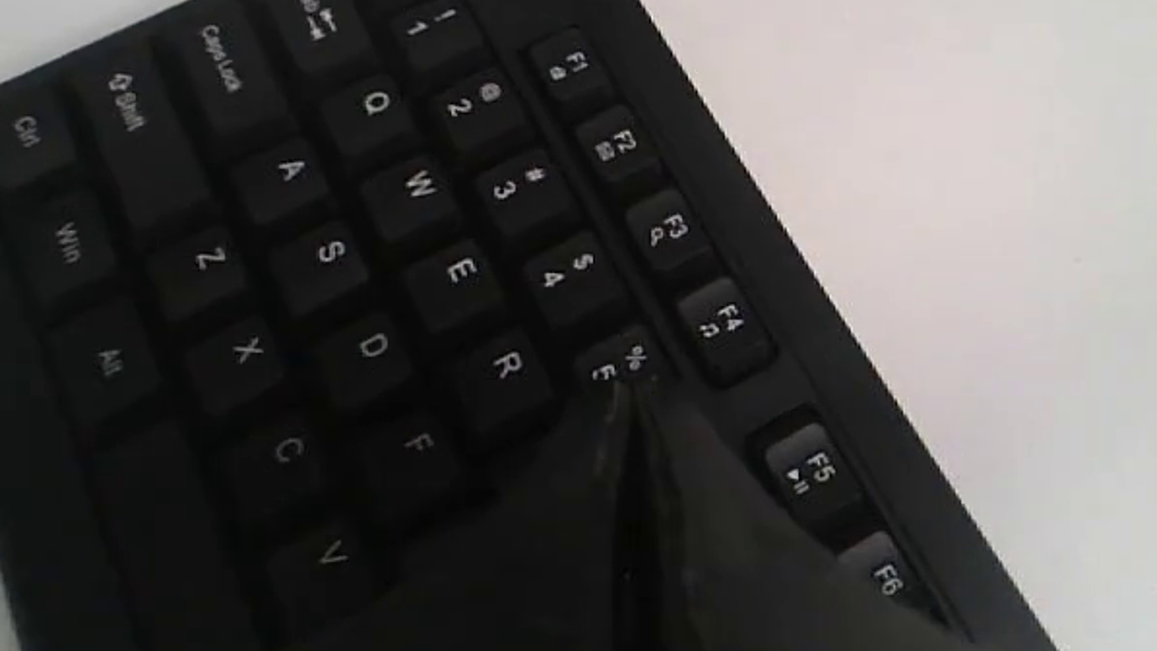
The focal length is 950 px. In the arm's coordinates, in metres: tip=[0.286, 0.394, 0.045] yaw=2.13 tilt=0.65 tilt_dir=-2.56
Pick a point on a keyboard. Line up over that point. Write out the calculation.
Keyboard: pixel (398, 192)
Going straight down, the gripper lands at: (627, 507)
Gap right in the image ≈ -0.043 m
Gap up in the image ≈ 0.055 m
Image right, in the arm's axes = (cos(yaw), sin(yaw)) = (cos(2.13), sin(2.13)) = (-0.531, 0.848)
Image up, in the arm's axes = (-sin(yaw), cos(yaw)) = (-0.848, -0.531)
Move = gap right × image right + gap up × image up = -0.043 × (-0.531, 0.848) + 0.055 × (-0.848, -0.531) = (-0.024, -0.066) m
New position = tip + move = (0.286, 0.394) + (-0.024, -0.066) = (0.262, 0.328) m
Distance to move = √((-0.024)² + (-0.066)²) = 0.070 m
Lined up already (within 0.02 m)? 0.070 ≥ 0.02, so no
